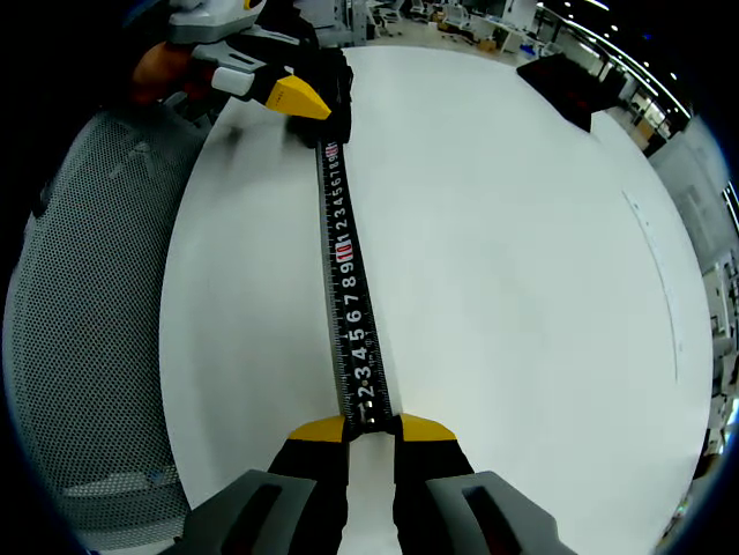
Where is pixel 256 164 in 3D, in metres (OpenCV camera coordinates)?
(-0.101, -0.114, 0.177)

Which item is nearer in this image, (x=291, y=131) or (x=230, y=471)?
(x=230, y=471)

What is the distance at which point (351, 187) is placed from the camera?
0.166m

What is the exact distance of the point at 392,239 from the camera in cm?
15.4

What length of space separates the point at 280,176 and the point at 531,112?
345mm

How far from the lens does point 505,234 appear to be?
15.6cm

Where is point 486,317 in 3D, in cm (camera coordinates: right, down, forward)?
(7.1, 1.4, 13.9)

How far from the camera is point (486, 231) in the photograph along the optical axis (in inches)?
6.16

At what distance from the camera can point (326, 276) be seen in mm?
139

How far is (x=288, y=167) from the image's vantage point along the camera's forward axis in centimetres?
17.4

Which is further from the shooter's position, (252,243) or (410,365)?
(252,243)

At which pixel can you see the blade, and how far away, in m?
[348, 266], 0.128 m

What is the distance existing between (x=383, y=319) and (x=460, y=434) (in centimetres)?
8.3

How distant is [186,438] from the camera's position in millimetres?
113

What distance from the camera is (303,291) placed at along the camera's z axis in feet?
0.472

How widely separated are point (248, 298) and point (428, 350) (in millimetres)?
115

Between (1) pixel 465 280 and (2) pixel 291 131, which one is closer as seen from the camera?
(1) pixel 465 280

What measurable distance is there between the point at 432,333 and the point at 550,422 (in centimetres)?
11.1
